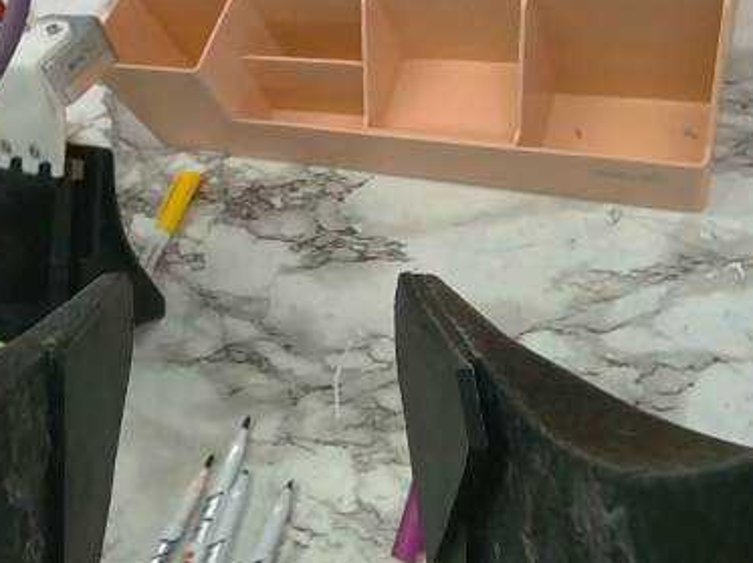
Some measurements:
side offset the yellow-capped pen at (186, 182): 0.06m to the left
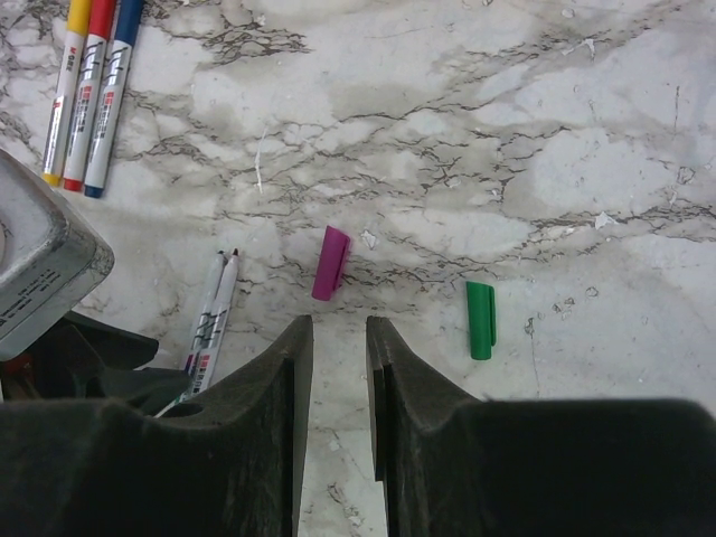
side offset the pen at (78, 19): 0.17m to the left
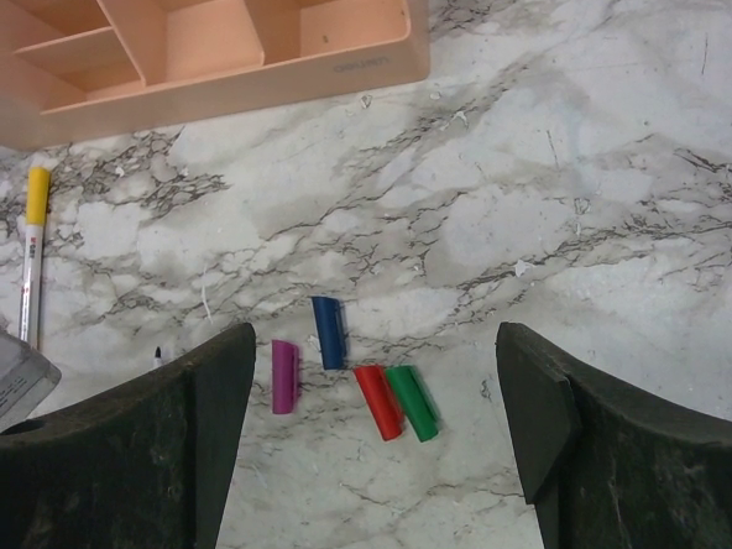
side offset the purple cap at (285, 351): 0.06m to the left
